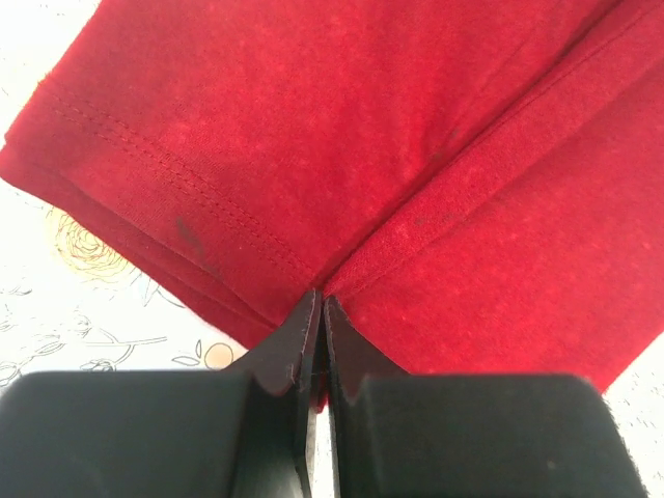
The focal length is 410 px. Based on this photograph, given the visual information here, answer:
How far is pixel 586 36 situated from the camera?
0.442 feet

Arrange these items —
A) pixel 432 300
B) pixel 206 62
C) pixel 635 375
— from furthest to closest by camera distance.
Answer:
pixel 635 375 → pixel 432 300 → pixel 206 62

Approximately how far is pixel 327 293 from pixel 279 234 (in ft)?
0.087

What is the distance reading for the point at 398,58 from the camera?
0.435ft

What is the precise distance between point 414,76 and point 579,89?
0.186ft

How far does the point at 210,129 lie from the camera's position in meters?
0.131

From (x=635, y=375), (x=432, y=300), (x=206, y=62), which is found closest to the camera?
(x=206, y=62)

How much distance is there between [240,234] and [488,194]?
3.43 inches

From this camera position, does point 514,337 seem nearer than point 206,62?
No

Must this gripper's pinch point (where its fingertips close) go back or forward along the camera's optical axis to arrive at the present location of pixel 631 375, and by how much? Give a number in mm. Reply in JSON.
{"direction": "forward", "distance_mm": 23}

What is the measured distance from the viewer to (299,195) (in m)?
0.140

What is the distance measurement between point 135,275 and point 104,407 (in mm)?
130

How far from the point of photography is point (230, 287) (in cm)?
14.3

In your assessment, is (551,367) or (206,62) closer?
(206,62)

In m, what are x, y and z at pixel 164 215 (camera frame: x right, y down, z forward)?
(-0.051, -0.012, 0.131)

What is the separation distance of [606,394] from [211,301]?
0.171m

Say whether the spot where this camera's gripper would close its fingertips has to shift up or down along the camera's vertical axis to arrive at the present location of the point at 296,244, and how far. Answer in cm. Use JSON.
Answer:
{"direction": "up", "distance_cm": 2.1}

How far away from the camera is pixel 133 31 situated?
122 mm

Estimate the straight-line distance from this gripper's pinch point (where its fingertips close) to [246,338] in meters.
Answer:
0.032

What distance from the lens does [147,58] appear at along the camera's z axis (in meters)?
0.125

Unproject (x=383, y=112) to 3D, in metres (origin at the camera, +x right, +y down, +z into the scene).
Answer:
(0.020, -0.047, 0.135)

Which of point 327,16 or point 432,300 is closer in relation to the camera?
point 327,16

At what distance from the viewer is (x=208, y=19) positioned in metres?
0.125

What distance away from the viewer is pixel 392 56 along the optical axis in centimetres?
13.2

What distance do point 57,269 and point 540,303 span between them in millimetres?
181

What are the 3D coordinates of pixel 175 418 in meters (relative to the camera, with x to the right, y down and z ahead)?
(-0.011, 0.013, 0.031)

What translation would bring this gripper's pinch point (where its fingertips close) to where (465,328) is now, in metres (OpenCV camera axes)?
(0.055, 0.011, 0.006)
